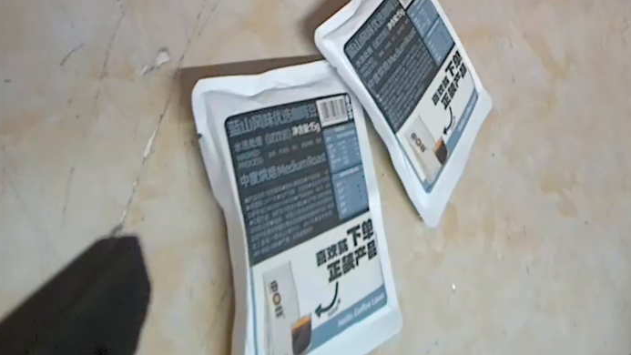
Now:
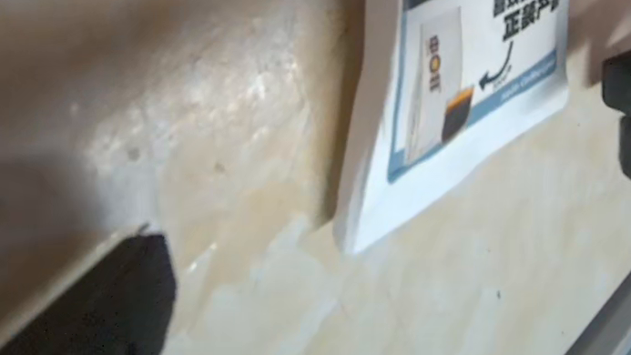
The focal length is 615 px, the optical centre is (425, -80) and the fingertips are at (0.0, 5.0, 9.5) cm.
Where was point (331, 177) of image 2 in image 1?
out of view
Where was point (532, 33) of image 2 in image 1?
[354, 275]
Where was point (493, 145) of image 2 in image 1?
out of view
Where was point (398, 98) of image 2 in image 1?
[254, 324]
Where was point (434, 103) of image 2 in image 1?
[282, 325]
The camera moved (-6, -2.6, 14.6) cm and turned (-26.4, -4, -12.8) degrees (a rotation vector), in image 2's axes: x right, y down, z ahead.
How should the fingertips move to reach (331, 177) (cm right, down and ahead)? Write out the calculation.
In image 1: out of view, so can't triangulate
Depth by eye ≈ 13.8 cm
Right of the camera ≈ -2.1 cm
Down from the camera ≈ 5.4 cm
Offset = (right, down, depth) − fingertips = (-2.1, 5.4, 13.8) − (0.0, 5.0, 9.5) = (-2.1, 0.4, 4.3) cm
Would the fingertips close on that exact spot? no
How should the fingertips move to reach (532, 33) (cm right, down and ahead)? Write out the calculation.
In image 1: (354, 275)
Lens distortion: small
Corrected for the turn = (354, 275) rotated by (26.4, 4, 12.8) degrees = (367, -57)
Disparity in x = 367 − 532 = -165 px
Pixels from centre = 367 − 425 = -58 px
Depth = (focal length × move right − pixels from centre × move ahead) / disparity = (615 × (-6) − (-58) × 14.6) / (-165) = (-3690 − (-846.8)) / (-165) = -2843.2 / (-165) = 17.2 cm
Right of the camera ≈ 3.0 cm
Down from the camera ≈ 3.0 cm
Offset = (right, down, depth) − fingertips = (3.0, 3.0, 17.2) − (0.0, 5.0, 9.5) = (3.0, -2.0, 7.7) cm
Would the fingertips close on that exact spot? no
